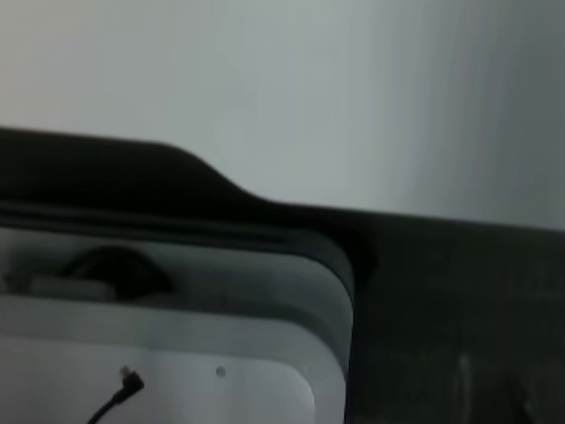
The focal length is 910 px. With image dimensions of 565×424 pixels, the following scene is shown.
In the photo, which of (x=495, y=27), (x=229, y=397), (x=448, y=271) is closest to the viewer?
(x=495, y=27)

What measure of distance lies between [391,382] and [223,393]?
589 mm

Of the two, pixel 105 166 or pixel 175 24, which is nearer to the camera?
pixel 175 24

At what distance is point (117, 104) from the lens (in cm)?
44.5

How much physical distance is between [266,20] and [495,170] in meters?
0.13

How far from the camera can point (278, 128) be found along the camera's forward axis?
43.9 centimetres

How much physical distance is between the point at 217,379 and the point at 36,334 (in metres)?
0.14

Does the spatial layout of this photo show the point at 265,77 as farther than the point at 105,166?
No

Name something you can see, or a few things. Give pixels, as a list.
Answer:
- cable [129,385]

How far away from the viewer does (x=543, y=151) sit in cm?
42.8

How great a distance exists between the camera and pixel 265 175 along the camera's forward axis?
446 mm

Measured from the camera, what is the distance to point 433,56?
422mm

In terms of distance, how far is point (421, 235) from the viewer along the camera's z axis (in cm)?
119.1

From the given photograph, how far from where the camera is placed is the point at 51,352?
28.42 inches

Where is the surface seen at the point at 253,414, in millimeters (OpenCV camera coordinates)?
(-22, 155, 714)

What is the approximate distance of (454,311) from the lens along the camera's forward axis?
4.001ft

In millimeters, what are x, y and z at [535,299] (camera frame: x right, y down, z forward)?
(335, 117, 1203)

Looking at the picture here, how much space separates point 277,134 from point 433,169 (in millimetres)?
77
